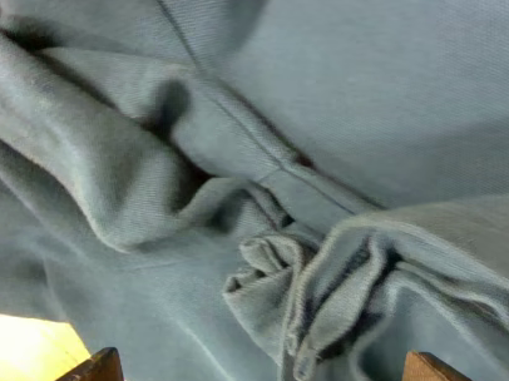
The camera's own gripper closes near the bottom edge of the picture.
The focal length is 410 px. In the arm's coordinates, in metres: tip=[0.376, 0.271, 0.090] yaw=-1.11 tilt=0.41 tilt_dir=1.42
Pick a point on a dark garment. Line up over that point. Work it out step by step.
Dark garment: pixel (408, 146)
Going straight down, the gripper lands at: (326, 286)
Error right in the image ≈ 0.024 m
Error up in the image ≈ 0.050 m
Image right, in the arm's axes = (cos(yaw), sin(yaw)) = (cos(-1.11), sin(-1.11)) = (0.445, -0.896)
Image up, in the arm's axes = (-sin(yaw), cos(yaw)) = (0.896, 0.445)
Move = error right × image right + error up × image up = 0.024 × (0.445, -0.896) + 0.050 × (0.896, 0.445) = (0.055, 0.001) m
Target = tip + move = (0.376, 0.271) + (0.055, 0.001) = (0.431, 0.272) m
Length of the move = √(0.055² + 0.001²) = 0.055 m
Lined up already (within 0.02 m)? 0.055 ≥ 0.02, so no
